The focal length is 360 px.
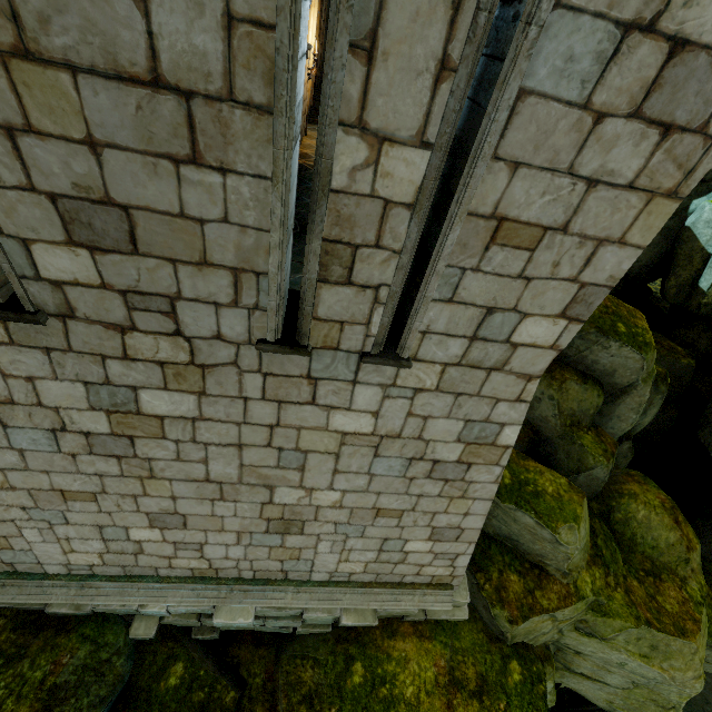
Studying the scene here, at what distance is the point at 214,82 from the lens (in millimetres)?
1934

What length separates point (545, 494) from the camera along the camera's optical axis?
276 inches

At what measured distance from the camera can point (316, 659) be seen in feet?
19.8

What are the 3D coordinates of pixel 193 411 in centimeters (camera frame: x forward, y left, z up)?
(368, 169, -57)

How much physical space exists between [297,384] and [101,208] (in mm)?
2059

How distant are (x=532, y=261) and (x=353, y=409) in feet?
7.13

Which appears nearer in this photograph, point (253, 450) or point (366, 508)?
point (253, 450)

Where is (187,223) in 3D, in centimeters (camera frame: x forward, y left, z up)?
(247, 117, 92)

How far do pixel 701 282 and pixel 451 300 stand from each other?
1419 cm

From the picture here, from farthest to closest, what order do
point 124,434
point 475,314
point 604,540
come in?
point 604,540, point 124,434, point 475,314

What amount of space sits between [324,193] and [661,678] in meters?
10.6

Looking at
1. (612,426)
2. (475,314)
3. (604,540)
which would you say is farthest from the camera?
(612,426)

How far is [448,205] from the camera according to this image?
2500 millimetres

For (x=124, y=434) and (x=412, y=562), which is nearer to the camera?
(x=124, y=434)

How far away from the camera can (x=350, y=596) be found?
5.95 metres

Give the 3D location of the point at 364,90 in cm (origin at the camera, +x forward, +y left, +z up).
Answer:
(199, -5, 148)

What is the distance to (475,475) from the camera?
14.9ft

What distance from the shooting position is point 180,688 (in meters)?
5.30

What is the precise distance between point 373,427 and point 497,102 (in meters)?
3.01

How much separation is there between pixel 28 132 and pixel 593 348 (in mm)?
9627

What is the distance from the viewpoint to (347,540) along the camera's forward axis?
5.25m

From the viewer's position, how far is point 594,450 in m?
7.86

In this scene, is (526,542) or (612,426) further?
(612,426)
